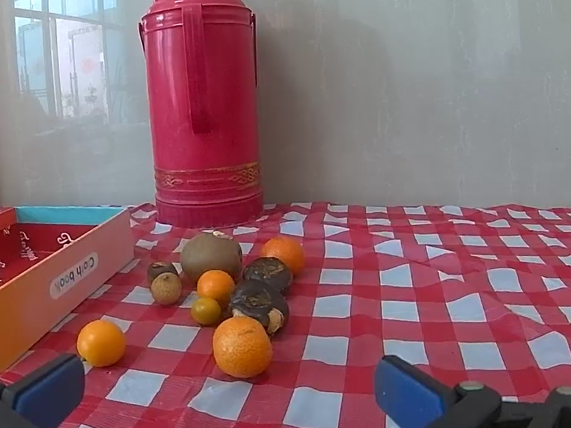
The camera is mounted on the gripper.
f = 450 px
Query: Picture a shutter sliding down over the image from the top. Which gets covered first: the round orange citrus at (240, 339) or the smaller orange at (283, 247)?
Result: The smaller orange.
Query: Pulled directly away from the camera, would the round orange citrus at (240, 339) lead the way ahead of the smaller orange at (283, 247)?
Result: No.
